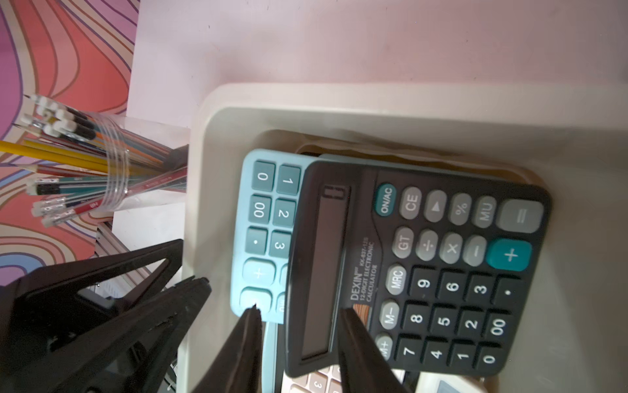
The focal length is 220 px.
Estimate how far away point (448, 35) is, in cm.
19.1
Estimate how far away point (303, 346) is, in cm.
13.2
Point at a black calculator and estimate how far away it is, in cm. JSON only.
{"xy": [415, 247], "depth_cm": 13.0}
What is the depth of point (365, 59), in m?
0.22
